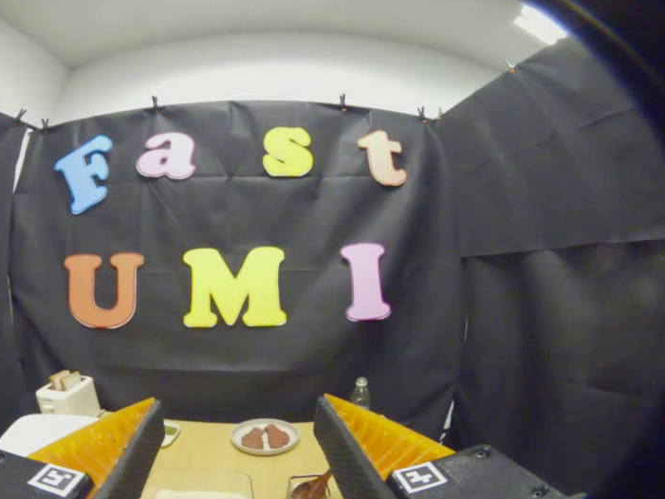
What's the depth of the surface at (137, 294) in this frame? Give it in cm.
86.4 cm
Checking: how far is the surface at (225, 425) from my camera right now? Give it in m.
0.754 m
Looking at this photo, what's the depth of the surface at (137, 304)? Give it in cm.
85.7 cm
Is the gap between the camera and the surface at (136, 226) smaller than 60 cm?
no
